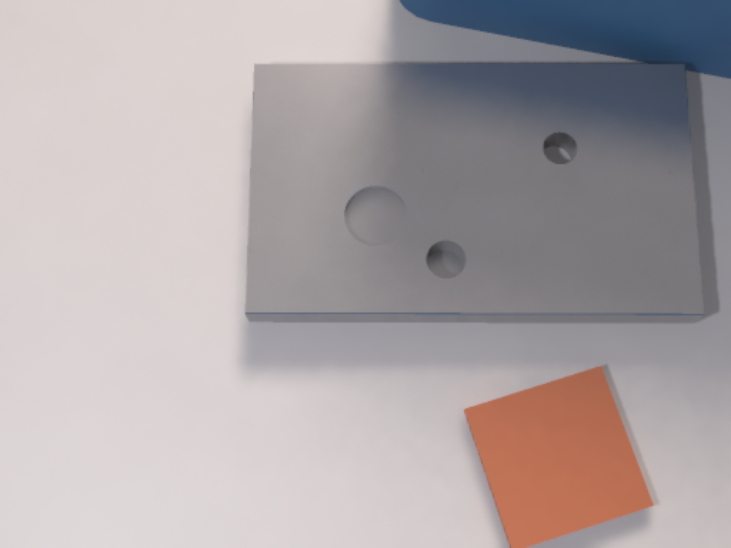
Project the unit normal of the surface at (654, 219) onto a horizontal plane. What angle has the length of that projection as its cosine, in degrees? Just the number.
90
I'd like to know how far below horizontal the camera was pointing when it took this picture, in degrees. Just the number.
75
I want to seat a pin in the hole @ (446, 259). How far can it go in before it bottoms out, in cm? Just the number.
1.4
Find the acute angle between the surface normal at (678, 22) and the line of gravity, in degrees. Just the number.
90
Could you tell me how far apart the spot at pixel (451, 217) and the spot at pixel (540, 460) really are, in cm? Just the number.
9.9
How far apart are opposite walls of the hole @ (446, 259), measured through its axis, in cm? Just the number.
1.5
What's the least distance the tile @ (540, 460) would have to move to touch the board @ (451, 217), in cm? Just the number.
1.8
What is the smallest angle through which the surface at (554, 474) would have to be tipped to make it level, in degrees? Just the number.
0
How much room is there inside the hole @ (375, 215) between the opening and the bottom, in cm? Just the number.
0.4
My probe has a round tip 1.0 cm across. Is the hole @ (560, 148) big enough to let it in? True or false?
True
